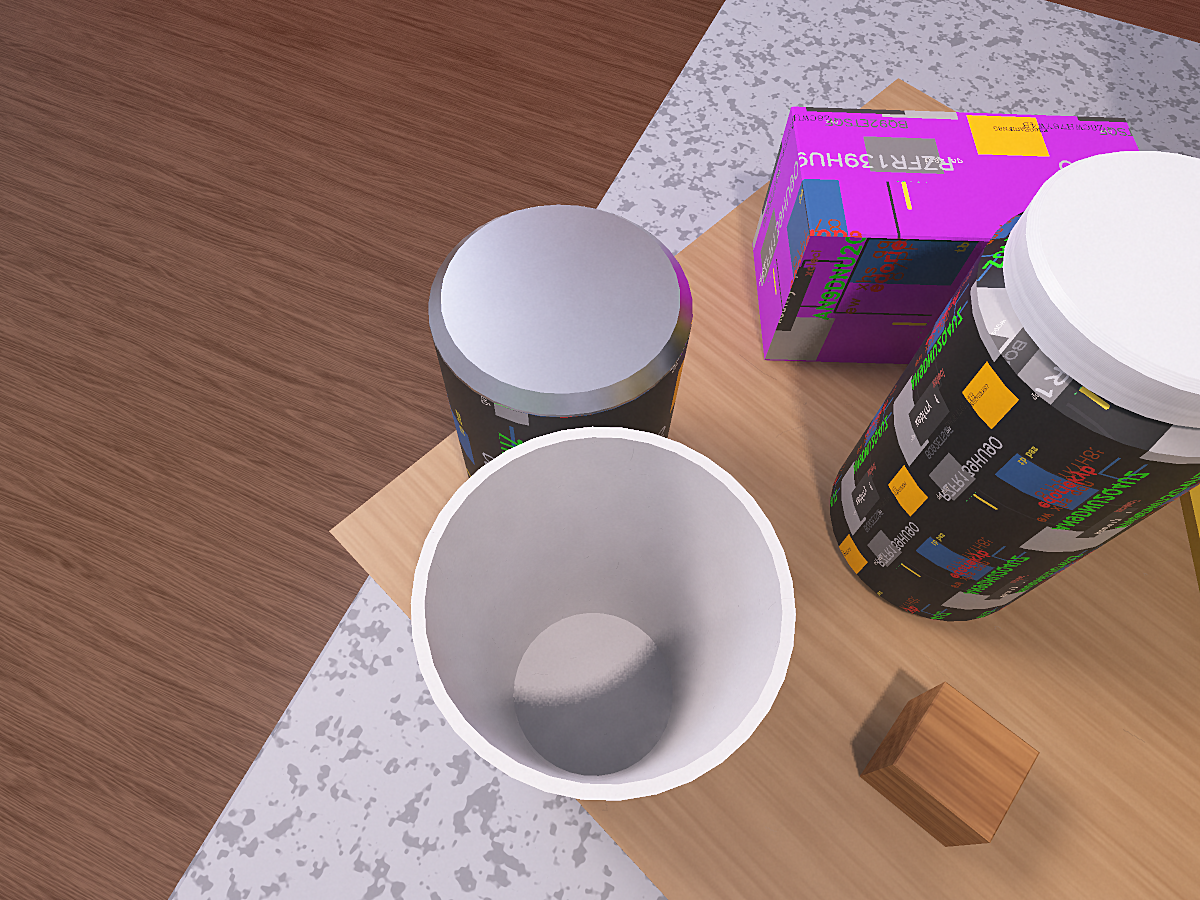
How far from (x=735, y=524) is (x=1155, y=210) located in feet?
0.393

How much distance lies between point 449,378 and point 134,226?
1.233 m

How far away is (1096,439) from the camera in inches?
7.05

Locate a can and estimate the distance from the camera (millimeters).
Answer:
(558, 328), 215 millimeters

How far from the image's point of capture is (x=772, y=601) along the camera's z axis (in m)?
0.186

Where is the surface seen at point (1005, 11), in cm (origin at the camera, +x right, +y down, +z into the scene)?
(23.9, -25.8, 47.0)

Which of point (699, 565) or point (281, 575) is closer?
point (699, 565)

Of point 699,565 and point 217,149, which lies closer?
point 699,565

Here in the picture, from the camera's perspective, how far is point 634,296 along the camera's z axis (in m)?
0.220

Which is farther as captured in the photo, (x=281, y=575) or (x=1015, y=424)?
(x=281, y=575)

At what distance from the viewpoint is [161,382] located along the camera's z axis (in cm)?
108.0

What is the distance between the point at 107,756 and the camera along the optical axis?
85.6cm

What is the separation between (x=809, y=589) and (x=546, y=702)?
0.105 m

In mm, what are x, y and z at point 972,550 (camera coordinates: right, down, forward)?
(111, 30, 237)

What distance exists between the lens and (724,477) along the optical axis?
0.195 meters

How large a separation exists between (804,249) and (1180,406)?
143mm

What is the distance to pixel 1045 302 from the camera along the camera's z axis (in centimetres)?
17.4

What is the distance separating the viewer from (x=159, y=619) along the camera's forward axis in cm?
92.8

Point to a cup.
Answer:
[603, 613]
